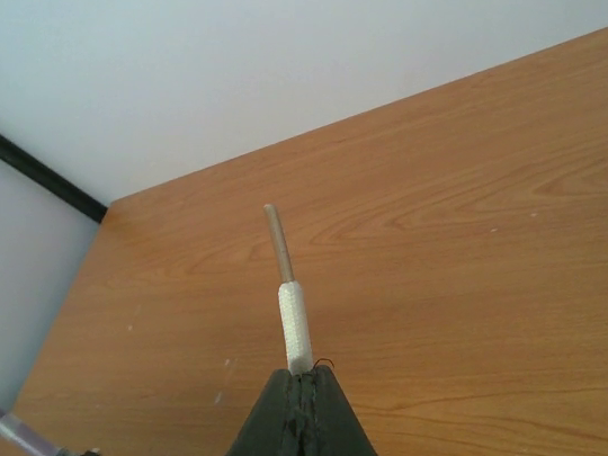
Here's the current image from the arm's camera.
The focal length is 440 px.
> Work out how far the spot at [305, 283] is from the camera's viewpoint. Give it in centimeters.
49 centimeters
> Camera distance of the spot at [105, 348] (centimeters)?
62 centimeters
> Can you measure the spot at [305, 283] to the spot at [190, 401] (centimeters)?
18 centimeters
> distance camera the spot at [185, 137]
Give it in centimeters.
70 centimeters
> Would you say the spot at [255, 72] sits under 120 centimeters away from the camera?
yes
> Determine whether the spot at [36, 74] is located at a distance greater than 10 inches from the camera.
yes
